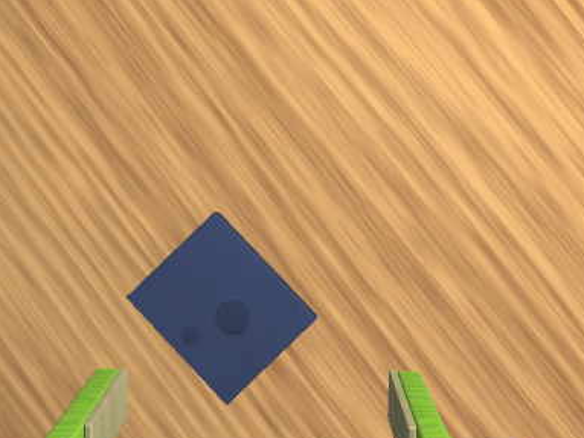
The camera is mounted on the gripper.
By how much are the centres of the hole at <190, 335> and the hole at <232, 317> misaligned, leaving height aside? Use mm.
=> approx. 21 millimetres
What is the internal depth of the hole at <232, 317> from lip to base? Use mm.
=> approx. 10 millimetres
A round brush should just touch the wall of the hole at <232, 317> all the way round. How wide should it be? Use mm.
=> approx. 16 millimetres
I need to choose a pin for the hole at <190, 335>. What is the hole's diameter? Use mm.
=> approx. 8 millimetres
